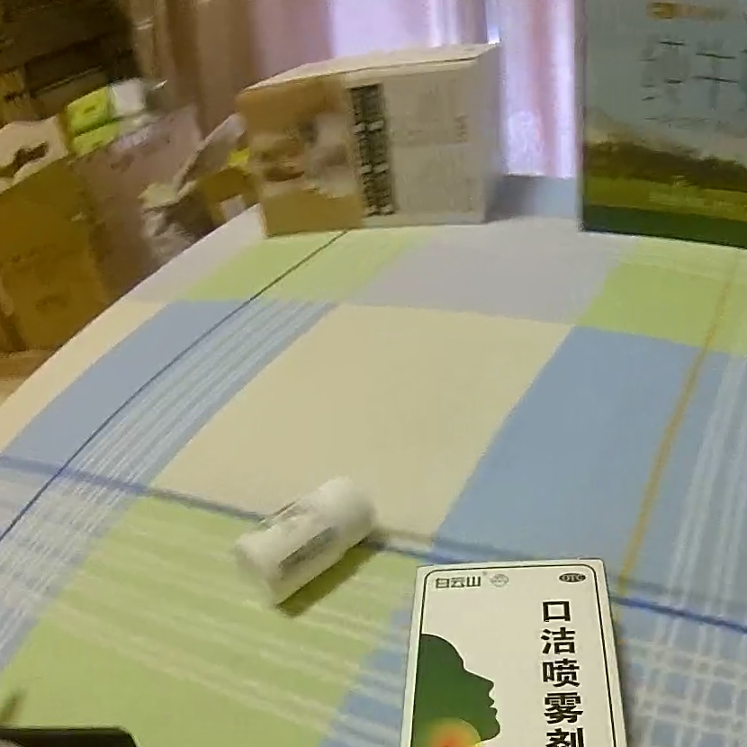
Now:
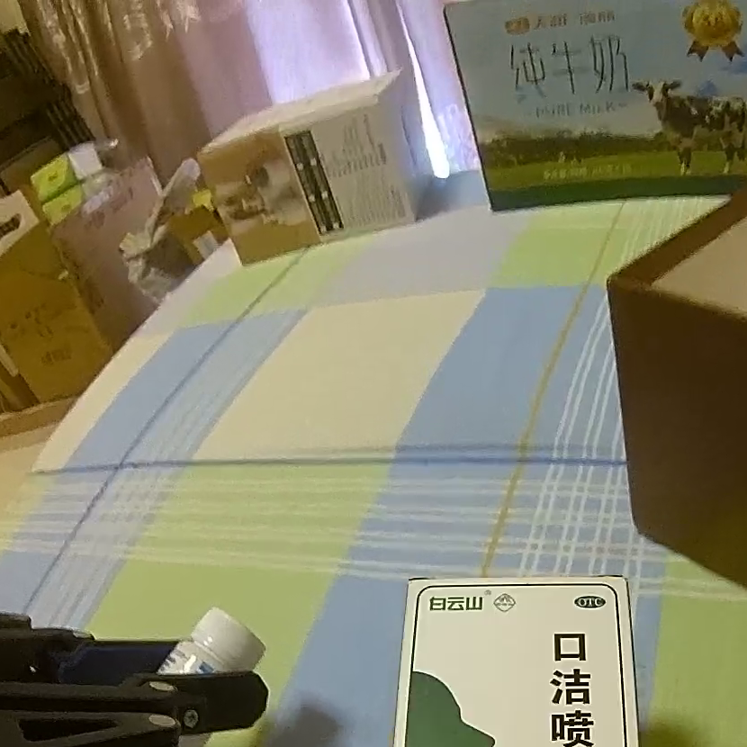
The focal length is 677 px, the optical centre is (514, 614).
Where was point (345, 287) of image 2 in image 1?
[387, 286]
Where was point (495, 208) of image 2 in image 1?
[586, 225]
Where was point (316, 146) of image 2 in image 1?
[384, 105]
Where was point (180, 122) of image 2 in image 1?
[235, 71]
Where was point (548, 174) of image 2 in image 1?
[657, 196]
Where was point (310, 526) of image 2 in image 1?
[295, 642]
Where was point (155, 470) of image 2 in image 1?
[101, 489]
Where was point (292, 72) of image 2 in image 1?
[364, 45]
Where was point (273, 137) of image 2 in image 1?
[335, 85]
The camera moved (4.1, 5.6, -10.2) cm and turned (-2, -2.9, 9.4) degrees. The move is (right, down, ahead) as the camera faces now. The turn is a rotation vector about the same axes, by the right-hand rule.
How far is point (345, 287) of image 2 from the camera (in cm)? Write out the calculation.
In image 1: (387, 286)
Lens distortion: too large to triangulate
Depth ≈ 48.1 cm
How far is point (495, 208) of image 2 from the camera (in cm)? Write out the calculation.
In image 1: (586, 225)
Lens distortion: too large to triangulate
Depth ≈ 51.0 cm
